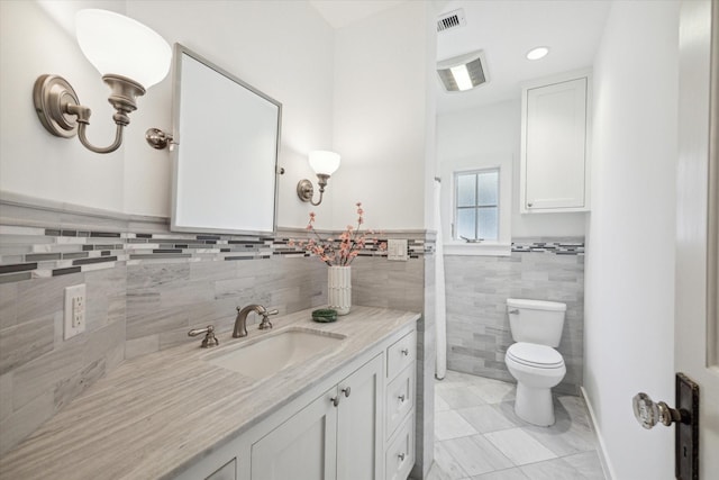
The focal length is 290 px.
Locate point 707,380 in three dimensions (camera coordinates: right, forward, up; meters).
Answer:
(0.57, 0.48, -0.23)

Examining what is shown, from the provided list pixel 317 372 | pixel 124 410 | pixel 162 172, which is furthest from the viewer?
pixel 162 172

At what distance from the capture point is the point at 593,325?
198 cm

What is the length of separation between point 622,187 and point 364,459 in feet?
5.33

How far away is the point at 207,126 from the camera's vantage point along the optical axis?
113 cm

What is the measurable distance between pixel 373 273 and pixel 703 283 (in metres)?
1.37

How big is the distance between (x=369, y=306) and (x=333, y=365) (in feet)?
2.82

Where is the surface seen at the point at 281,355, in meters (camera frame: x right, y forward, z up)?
(-0.34, 1.28, -0.51)

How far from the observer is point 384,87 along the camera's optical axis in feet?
5.78

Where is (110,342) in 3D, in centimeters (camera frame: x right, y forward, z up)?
(-72, 83, -29)

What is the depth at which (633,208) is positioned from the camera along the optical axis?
1.20 meters

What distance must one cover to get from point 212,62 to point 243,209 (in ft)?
1.96

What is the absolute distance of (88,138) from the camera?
0.77 meters

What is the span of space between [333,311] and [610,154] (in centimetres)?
171

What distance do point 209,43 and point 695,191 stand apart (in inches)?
60.5

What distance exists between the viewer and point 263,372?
1185 mm

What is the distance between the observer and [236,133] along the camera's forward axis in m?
1.25

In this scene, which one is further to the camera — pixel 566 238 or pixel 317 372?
pixel 566 238

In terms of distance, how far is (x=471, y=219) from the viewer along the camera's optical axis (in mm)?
2898

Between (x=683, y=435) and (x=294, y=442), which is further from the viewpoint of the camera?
(x=294, y=442)

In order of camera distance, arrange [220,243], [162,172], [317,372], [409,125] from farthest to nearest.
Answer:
[409,125]
[220,243]
[162,172]
[317,372]

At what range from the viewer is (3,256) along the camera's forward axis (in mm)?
525

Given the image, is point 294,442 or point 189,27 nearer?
point 294,442
